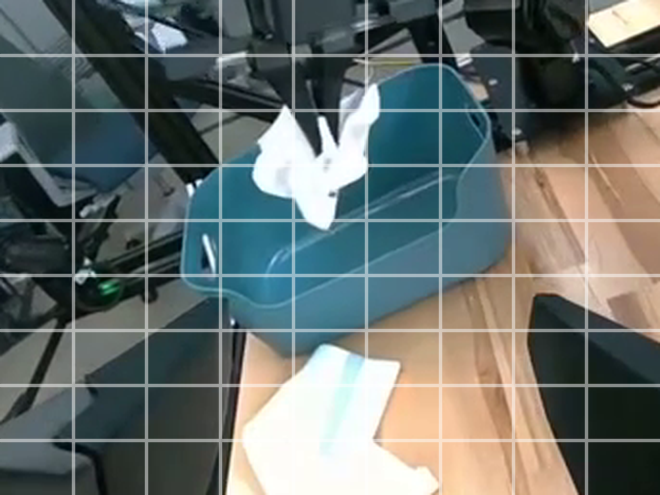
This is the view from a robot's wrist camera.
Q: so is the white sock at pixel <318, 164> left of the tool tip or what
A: yep
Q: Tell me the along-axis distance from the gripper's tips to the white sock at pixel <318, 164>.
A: roughly 31.2 cm
